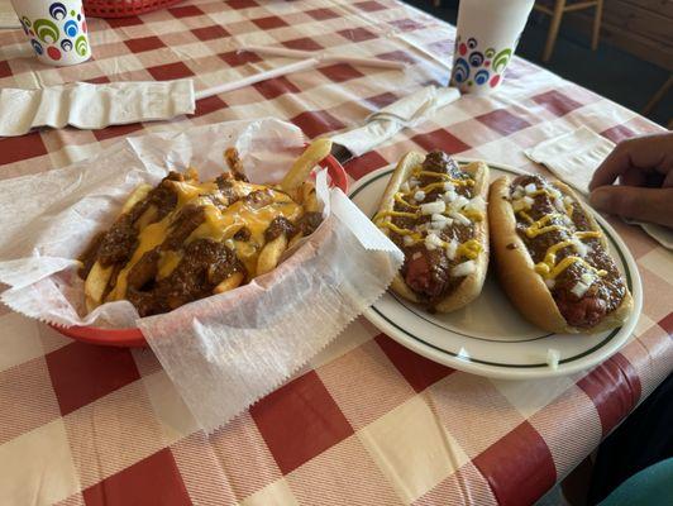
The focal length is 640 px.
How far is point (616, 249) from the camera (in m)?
0.57
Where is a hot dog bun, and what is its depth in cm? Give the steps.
Location: (478, 235)
Endpoints: (420, 153), (461, 306)
Apparent span = √((461 − 420)² + (306 − 153)²) = 158 px
Actual span ≈ 12.8 cm
Depth = focal length × actual span ÷ apparent span = 640 × 12.8 ÷ 158 = 51.8 cm
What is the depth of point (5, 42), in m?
0.86
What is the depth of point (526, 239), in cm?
55.9
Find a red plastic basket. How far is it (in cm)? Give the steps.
Location: (133, 332)
Endpoints: (85, 342), (343, 170)
Apparent span = √((343 − 85)² + (342 − 170)²) = 310 px
Actual span ≈ 20.9 cm
Depth = focal length × actual span ÷ apparent span = 640 × 20.9 ÷ 310 = 43.1 cm
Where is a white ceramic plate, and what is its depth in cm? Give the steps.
Location: (495, 316)
Endpoints: (388, 291), (616, 349)
Apparent span = √((616 − 388)² + (349 − 291)²) = 235 px
Actual span ≈ 17.9 cm
Depth = focal length × actual span ÷ apparent span = 640 × 17.9 ÷ 235 = 48.7 cm
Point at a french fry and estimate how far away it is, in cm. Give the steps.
Location: (305, 163)
Endpoints: (284, 189), (328, 139)
Apparent span = √((328 − 284)² + (189 − 139)²) = 67 px
Actual span ≈ 5.8 cm
Depth = focal length × actual span ÷ apparent span = 640 × 5.8 ÷ 67 = 55.4 cm
